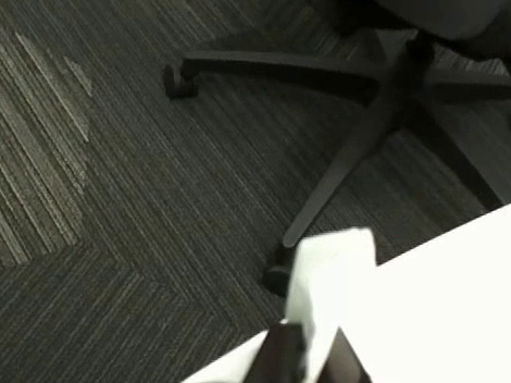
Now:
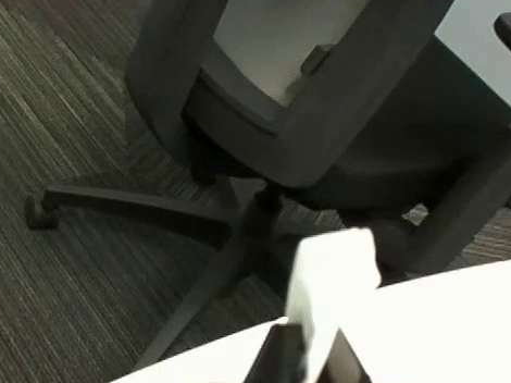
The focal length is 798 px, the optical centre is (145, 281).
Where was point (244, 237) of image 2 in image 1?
[393, 92]
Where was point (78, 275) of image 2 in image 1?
[222, 143]
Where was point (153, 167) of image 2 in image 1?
[291, 20]
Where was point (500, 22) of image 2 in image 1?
out of view
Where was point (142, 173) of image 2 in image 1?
[280, 28]
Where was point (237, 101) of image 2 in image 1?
out of view
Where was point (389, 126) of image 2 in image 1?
out of view
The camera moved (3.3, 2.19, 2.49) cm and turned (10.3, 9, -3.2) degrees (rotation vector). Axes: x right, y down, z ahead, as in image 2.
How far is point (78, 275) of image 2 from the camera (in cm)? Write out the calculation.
Match in image 1: (222, 143)
Lens distortion: small
Without the rotation = (222, 143) rotated by (-10.3, -9, 3.2) degrees = (99, 289)
Parallax in x = 99 − 78 = 21 px
Pixels from centre = 99 − 145 = -46 px
Depth = (focal length × move right − pixels from centre × move ahead) / parallax = (798 × 3.3 − (-46) × 2.49) / 21 = (2633.4 − (-114.54)) / 21 = 2747.94 / 21 = 130.9 cm
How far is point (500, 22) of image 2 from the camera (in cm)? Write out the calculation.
Match in image 1: out of view, so can't triangulate
Estimated depth ≈ 76.4 cm
